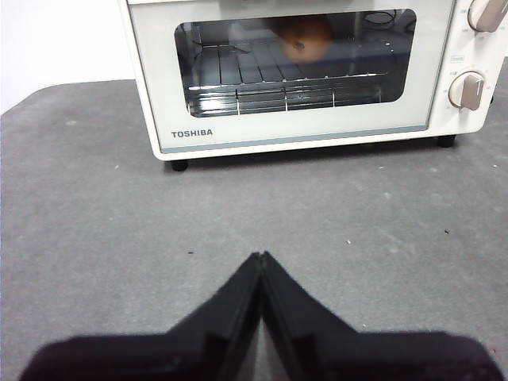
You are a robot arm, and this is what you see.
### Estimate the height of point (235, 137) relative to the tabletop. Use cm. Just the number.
4.3

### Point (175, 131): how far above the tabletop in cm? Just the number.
5.6

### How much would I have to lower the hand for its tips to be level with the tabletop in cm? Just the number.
11.7

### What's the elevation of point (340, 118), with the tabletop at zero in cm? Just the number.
5.4

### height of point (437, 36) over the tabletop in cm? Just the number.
12.9

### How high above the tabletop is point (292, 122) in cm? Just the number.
5.4

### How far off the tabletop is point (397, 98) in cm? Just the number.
7.0

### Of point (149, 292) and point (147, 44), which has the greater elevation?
point (147, 44)

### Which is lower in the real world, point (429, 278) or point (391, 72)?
point (429, 278)

